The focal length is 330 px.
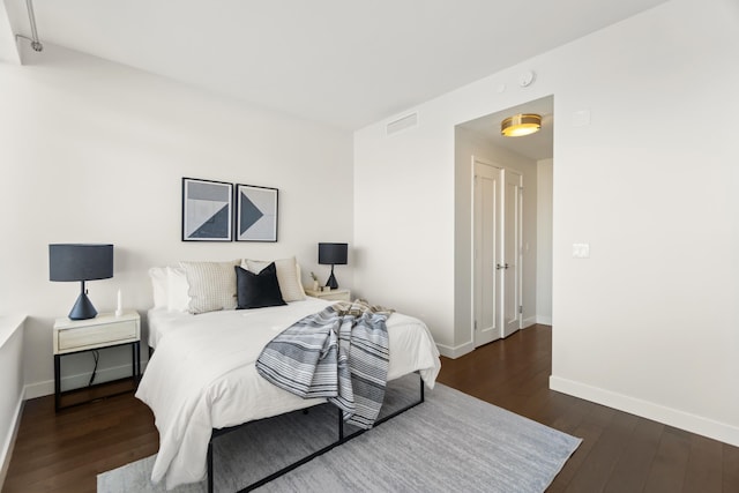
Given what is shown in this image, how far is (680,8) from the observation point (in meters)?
2.18

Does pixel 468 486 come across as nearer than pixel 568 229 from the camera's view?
Yes

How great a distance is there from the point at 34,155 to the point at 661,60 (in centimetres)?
468

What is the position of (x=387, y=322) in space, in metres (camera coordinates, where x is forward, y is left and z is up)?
(2.43, -0.13, -0.56)

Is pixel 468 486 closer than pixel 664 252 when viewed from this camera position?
Yes

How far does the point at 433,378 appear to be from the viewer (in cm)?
248

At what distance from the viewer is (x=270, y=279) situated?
10.3ft

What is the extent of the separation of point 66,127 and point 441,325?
3.87 m

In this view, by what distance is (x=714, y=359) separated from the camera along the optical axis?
2088mm

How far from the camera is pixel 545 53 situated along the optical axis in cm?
278

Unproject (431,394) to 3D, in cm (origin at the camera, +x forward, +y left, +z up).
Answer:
(267, -50, -119)

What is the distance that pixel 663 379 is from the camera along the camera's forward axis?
2.27m

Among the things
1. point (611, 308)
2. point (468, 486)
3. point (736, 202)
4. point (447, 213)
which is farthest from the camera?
point (447, 213)

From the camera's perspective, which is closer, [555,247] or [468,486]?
[468,486]

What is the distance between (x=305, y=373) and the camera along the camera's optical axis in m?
1.77

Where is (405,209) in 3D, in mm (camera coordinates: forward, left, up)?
(4004, -440, 447)

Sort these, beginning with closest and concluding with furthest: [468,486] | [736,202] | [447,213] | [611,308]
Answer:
[468,486] < [736,202] < [611,308] < [447,213]

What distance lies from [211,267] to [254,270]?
0.41m

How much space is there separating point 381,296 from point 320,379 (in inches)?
99.2

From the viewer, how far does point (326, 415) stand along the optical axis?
2.36 meters

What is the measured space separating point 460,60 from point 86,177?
3367 millimetres

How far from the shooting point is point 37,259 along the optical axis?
2619 mm

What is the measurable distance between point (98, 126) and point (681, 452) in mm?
4826
